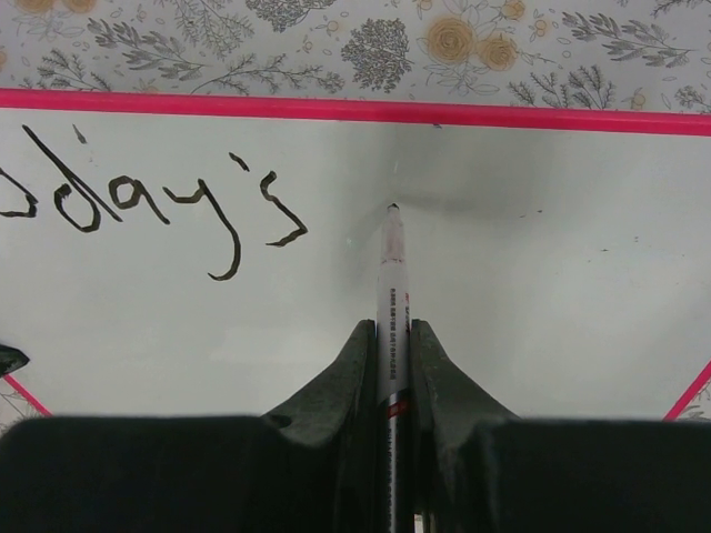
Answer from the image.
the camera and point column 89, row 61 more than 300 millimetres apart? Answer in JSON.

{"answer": true}

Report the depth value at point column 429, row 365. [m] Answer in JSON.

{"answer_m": 0.102}

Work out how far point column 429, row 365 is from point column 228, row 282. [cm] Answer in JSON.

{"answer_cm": 15.0}

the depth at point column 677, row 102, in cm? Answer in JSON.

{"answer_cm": 36.4}

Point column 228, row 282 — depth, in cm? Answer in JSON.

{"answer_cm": 23.2}

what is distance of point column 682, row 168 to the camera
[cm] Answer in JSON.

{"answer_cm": 15.3}

